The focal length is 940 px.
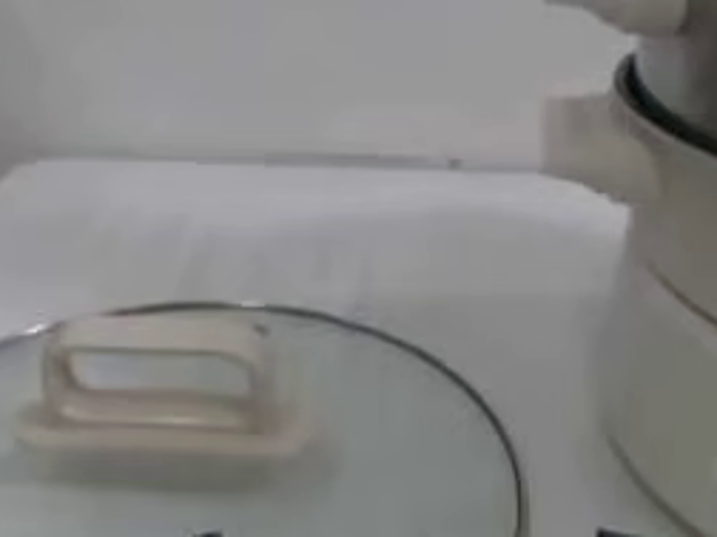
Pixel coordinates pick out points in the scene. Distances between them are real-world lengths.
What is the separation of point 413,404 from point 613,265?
20.0 centimetres

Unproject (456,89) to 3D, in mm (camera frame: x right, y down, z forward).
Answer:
(71, -128, 690)

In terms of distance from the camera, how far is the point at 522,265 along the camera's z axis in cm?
56.7

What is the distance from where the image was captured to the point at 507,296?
1.748 feet

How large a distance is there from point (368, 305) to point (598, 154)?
20.7 centimetres

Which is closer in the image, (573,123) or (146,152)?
(573,123)

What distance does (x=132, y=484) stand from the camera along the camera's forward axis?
1.236 feet

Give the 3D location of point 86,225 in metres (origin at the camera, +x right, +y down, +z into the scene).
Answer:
(-0.179, -0.027, 0.619)

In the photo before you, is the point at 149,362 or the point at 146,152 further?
the point at 146,152

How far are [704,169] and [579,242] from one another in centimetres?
30.3

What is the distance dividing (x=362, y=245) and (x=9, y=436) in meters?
0.257

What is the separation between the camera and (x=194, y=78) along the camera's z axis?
0.703 meters

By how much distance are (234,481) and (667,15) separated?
23.6cm

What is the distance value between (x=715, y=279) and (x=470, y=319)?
8.21 inches

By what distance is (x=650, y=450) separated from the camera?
357mm

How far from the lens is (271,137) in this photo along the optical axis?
2.357 ft

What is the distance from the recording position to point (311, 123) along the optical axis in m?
0.712

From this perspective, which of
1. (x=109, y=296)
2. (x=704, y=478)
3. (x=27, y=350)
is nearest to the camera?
(x=704, y=478)

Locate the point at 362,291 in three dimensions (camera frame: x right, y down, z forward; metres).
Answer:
(0.002, 0.014, 0.536)

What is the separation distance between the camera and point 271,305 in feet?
1.688

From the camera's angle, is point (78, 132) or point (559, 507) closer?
point (559, 507)

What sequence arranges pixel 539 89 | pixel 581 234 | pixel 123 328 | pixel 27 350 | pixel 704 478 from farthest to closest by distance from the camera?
1. pixel 539 89
2. pixel 581 234
3. pixel 27 350
4. pixel 123 328
5. pixel 704 478

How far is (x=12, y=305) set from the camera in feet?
1.710
